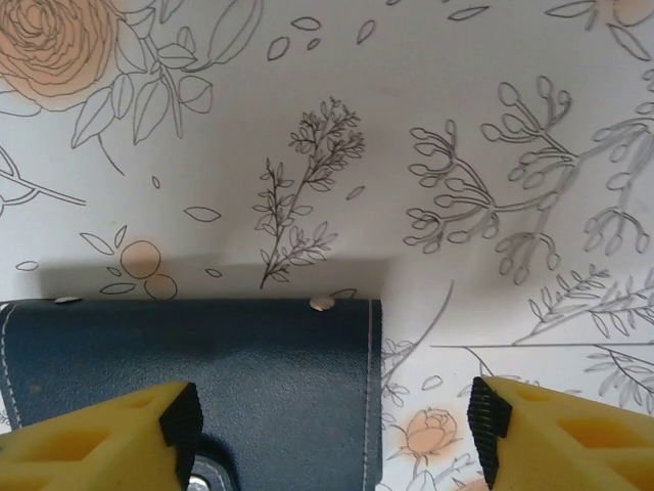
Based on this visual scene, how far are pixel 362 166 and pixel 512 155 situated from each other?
3.8cm

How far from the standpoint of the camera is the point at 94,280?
0.389 feet

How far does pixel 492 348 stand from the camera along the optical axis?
120mm

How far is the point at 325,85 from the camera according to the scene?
0.322 ft

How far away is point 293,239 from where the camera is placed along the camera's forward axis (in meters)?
0.111

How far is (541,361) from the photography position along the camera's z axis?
12.0 cm

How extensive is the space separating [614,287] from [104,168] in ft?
0.477

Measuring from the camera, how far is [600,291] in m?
0.112

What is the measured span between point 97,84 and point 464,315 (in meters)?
0.117

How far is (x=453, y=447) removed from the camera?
0.434 feet

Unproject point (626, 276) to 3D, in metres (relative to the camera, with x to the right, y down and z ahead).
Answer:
(0.083, 0.009, 0.110)

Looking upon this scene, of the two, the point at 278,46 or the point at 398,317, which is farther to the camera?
the point at 398,317

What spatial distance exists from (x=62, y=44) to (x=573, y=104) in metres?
0.127

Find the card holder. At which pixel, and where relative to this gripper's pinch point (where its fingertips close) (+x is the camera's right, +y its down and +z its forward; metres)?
(205, 358), offset (-0.035, -0.005, 0.015)

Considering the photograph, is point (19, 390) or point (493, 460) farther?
point (19, 390)

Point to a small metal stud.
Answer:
[322,303]

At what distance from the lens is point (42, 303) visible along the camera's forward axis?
0.373ft

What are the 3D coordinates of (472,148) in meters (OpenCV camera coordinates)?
(0.036, -0.025, 0.101)
